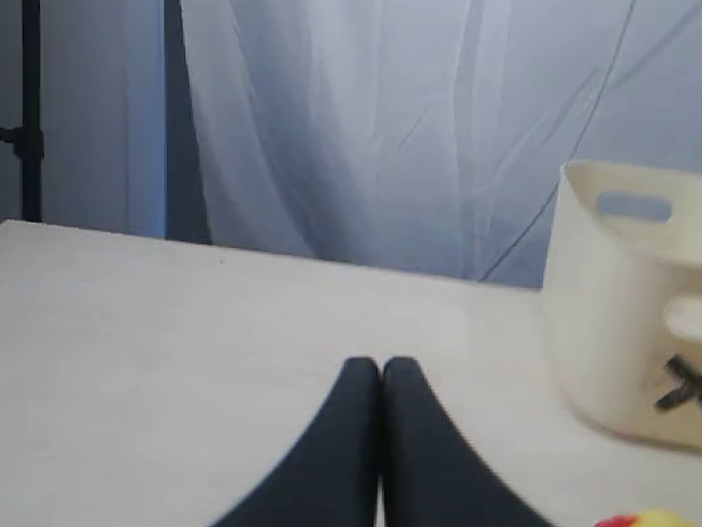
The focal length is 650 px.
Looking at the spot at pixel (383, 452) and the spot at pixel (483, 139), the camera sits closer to the spot at pixel (383, 452).
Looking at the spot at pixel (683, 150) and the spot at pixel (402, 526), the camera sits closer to the spot at pixel (402, 526).
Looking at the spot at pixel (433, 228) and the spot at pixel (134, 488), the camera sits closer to the spot at pixel (134, 488).
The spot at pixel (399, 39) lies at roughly 773 mm from the camera.
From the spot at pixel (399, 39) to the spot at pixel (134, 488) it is 575 mm.
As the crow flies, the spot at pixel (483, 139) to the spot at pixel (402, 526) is 763 mm.
